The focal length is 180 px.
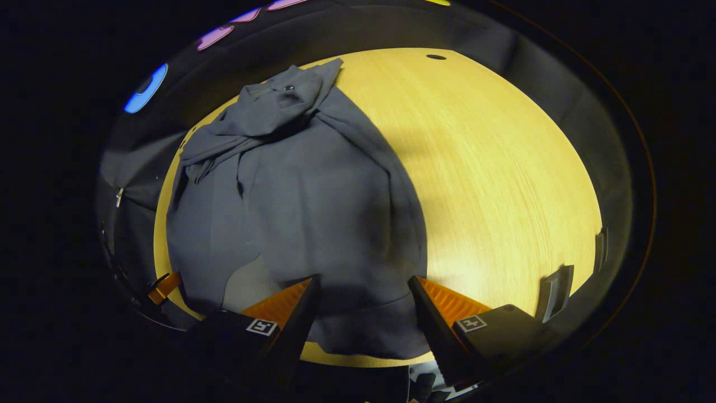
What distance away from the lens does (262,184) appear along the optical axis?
199 mm

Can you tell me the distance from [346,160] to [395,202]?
7.4 centimetres

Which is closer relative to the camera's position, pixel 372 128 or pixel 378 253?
pixel 378 253

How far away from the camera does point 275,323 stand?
0.218ft

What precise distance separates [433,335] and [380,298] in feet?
0.200

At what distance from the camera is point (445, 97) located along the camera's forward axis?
0.204 meters

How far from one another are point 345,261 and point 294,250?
0.171 feet

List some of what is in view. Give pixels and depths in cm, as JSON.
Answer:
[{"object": "counter", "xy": [493, 168], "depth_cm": 15.3}]

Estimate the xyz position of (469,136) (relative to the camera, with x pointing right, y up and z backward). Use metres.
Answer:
(0.133, 0.095, -0.172)

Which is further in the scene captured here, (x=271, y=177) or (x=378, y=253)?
(x=271, y=177)

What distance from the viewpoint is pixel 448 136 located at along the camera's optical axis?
178 mm

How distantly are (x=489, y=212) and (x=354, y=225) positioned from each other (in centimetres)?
13.1

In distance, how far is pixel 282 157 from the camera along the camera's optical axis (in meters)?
0.209

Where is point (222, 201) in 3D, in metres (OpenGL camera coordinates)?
(-0.200, 0.008, -0.208)

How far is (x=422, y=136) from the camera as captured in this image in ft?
0.605

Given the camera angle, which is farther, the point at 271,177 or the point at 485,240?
the point at 271,177

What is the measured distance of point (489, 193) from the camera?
146 mm

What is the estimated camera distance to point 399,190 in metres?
0.163
